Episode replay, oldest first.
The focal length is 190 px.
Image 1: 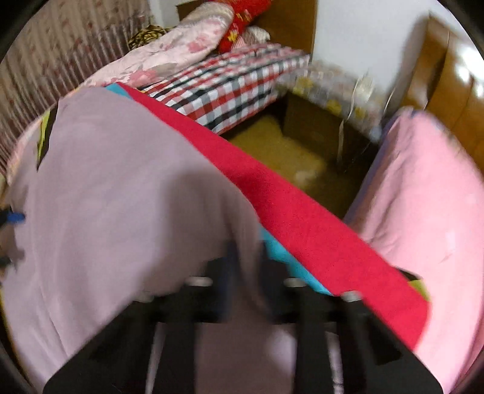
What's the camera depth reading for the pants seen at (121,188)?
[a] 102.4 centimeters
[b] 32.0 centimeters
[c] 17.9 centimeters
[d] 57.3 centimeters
[c]
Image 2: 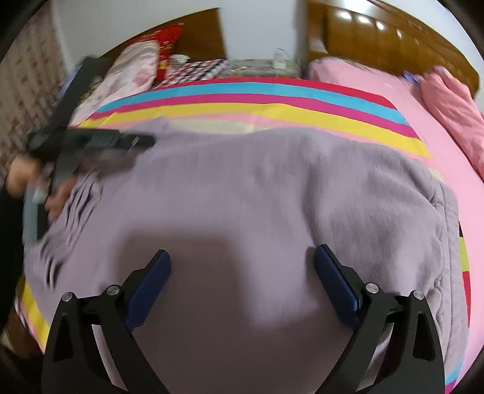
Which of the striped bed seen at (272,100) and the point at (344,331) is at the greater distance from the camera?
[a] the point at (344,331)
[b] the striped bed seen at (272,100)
[b]
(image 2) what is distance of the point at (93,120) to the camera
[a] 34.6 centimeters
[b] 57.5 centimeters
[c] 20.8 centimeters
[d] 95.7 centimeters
[a]
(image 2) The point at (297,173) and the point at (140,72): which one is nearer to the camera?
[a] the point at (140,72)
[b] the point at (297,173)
[b]
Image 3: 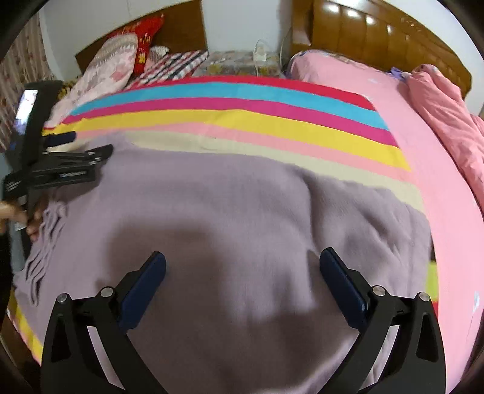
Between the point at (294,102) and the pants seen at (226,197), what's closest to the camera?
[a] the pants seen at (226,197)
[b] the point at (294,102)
[a]
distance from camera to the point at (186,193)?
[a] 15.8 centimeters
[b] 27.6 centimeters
[a]
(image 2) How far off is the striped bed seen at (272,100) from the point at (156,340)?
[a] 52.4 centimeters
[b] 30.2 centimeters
[b]
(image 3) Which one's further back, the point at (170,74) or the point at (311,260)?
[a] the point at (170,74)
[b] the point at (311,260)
[a]
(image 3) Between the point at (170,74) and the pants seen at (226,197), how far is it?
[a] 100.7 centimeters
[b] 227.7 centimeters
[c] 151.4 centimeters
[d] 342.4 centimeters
[a]
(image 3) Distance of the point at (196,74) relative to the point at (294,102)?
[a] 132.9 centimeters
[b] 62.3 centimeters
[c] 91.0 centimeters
[c]
